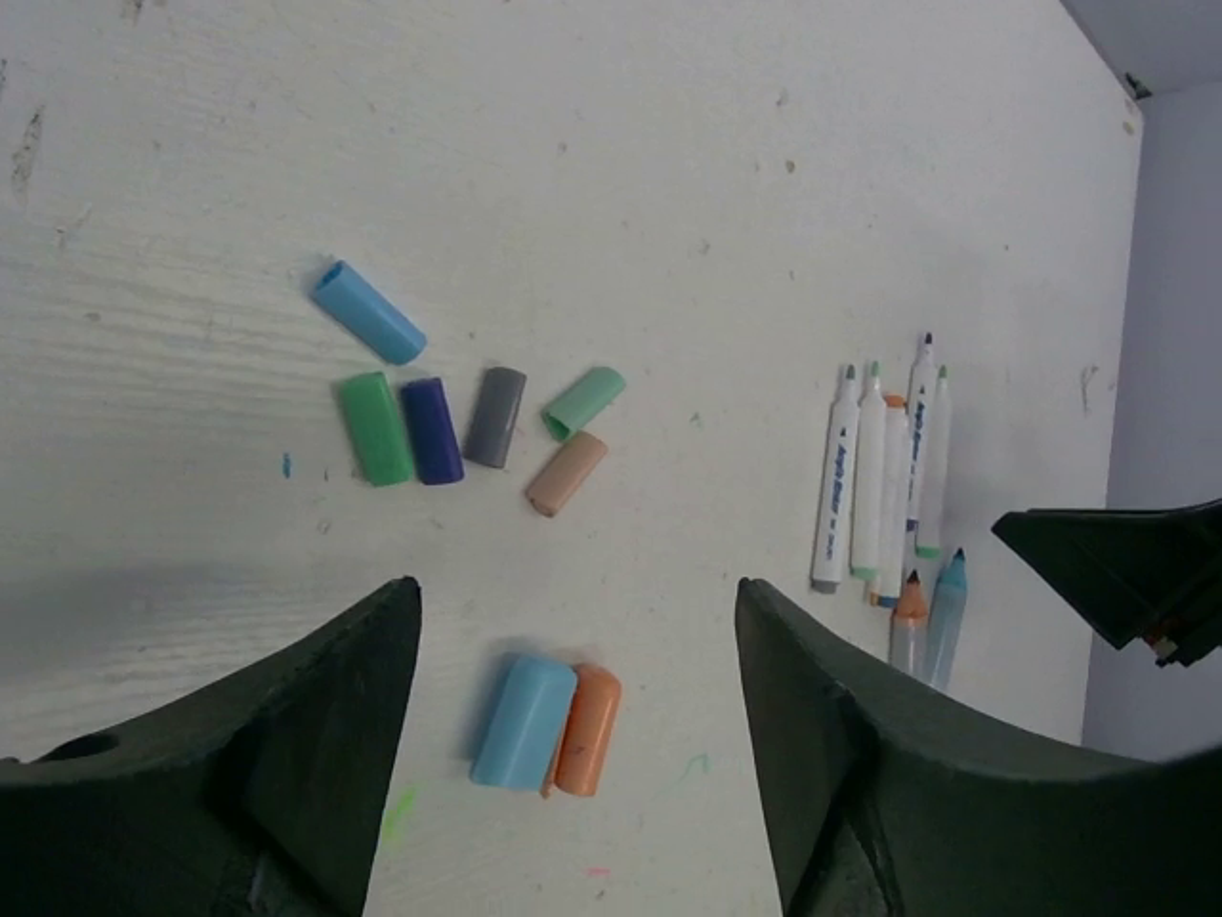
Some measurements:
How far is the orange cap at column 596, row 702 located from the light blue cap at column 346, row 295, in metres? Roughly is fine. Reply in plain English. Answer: Straight-line distance, the orange cap at column 596, row 702 to the light blue cap at column 346, row 295: 0.15m.
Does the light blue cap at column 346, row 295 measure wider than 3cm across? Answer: Nope.
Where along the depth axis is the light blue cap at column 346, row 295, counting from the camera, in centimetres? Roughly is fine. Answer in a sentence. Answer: Along the camera's viewing axis, the light blue cap at column 346, row 295 is 19cm out.
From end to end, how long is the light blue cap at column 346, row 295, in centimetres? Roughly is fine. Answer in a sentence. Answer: The span of the light blue cap at column 346, row 295 along its longest direction is 3cm.
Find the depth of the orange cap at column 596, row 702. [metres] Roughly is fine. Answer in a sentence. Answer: Looking through the camera, the orange cap at column 596, row 702 is about 0.25m away.
